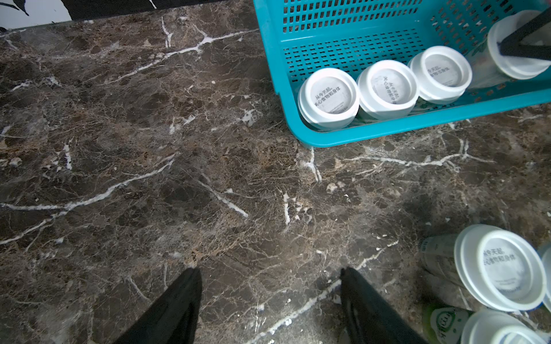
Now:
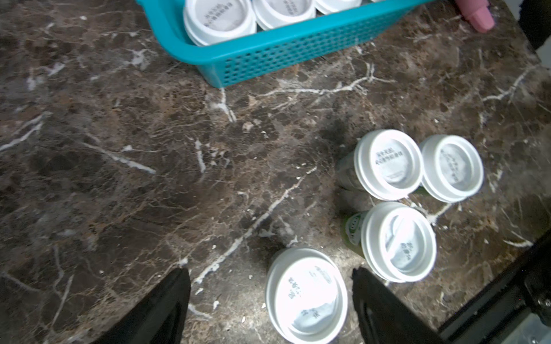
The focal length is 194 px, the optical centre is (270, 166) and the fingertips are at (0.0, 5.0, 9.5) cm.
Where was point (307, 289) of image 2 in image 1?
out of view
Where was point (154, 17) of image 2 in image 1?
[287, 105]
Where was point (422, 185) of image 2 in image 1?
[543, 303]
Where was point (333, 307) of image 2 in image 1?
out of view
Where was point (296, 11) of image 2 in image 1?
[397, 97]
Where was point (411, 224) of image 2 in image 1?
out of view
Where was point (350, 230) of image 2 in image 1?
[439, 326]
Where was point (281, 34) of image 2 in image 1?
[389, 127]
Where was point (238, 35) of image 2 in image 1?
[345, 118]
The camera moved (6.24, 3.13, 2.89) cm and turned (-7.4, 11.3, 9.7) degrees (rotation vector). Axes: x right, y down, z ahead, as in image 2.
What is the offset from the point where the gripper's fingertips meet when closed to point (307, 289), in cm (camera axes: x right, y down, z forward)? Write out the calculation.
In image 1: out of view, so can't triangulate
Depth ≈ 16.7 cm
Right of the camera ≈ 3.2 cm
Down from the camera ≈ 10.0 cm
From the fingertips = (right, down, depth) - fingertips = (3.2, 10.0, 16.7) - (0.0, 5.0, 9.5) = (3.2, 5.0, 7.2) cm
Between the fingers? no
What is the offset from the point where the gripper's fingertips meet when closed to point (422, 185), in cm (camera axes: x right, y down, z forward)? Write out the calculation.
In image 1: (543, 303)
Lens distortion: small
With the camera's turn undone = (543, 303) rotated by (7.4, -11.3, -9.7) degrees = (454, 214)
Disparity in x = 454 - 422 = 32 px
Pixels from centre = 454 - 270 = 184 px
Depth = (focal length · move right - pixels from centre · move ahead) / disparity = (194 · 6.24 - 184 · 2.89) / 32 = (1210.56 - 531.76) / 32 = 678.8 / 32 = 21.2 cm
Right of the camera ≈ 16.7 cm
Down from the camera ≈ 1.9 cm
From the fingertips = (right, down, depth) - fingertips = (16.7, 1.9, 21.2) - (0.0, 5.0, 9.5) = (16.7, -3.1, 11.7) cm
Between the fingers? no
